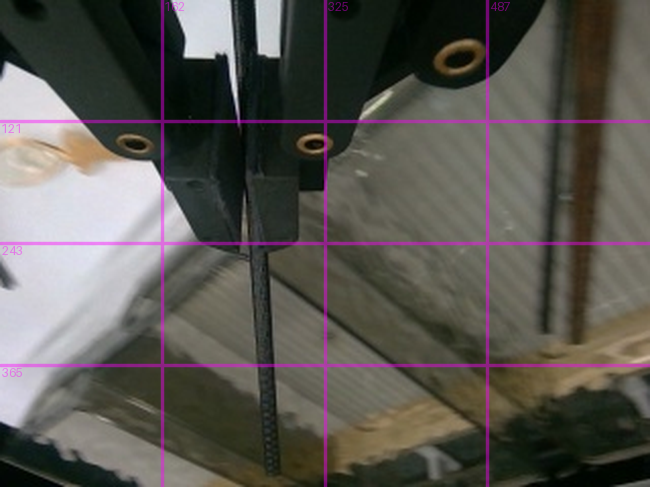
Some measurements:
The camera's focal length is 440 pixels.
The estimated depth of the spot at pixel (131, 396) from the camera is 301mm.
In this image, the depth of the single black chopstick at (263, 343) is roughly 126mm.
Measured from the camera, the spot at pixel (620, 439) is 273mm away.
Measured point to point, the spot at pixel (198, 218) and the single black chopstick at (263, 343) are 51mm apart.
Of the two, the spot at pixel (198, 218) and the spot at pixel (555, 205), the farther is the spot at pixel (555, 205).
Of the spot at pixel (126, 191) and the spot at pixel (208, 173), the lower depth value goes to the spot at pixel (208, 173).
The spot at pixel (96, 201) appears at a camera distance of 267mm.
